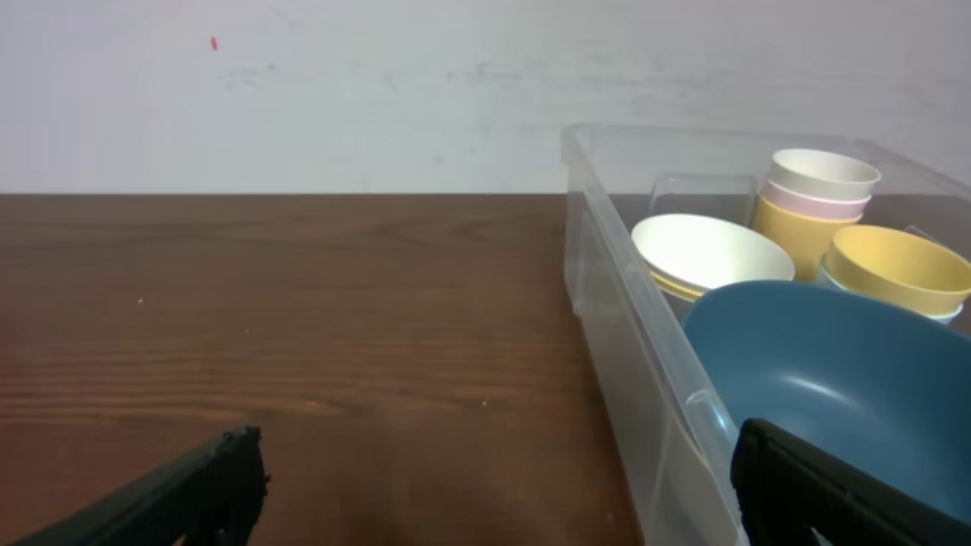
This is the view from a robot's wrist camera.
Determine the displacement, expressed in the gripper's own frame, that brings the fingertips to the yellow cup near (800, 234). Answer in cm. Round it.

Move the gripper 24 cm right, 7 cm down and 28 cm forward.

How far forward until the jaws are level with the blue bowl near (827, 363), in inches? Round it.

6 in along the approach axis.

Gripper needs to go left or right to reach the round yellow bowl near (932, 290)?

Hmm, right.

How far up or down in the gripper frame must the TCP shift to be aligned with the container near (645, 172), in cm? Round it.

The up/down offset of the container near (645, 172) from the tool axis, in the tool frame, is 4 cm down.

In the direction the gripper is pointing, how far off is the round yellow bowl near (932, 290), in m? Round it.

0.17 m more.

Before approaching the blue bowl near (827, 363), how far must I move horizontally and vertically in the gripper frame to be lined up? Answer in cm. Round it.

The alignment correction needed for the blue bowl near (827, 363) in the gripper frame is 20 cm right and 10 cm down.

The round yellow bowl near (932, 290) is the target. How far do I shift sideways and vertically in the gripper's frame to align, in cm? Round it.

It's 24 cm right and 5 cm down.

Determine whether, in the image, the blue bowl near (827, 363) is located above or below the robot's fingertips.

In the image, the blue bowl near (827, 363) is above the robot's fingertips.

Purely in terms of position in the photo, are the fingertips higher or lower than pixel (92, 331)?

In the photo, the fingertips appear lower than pixel (92, 331).

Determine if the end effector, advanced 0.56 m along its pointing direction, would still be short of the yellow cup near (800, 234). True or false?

False

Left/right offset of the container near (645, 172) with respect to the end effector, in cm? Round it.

Something like 14 cm right.

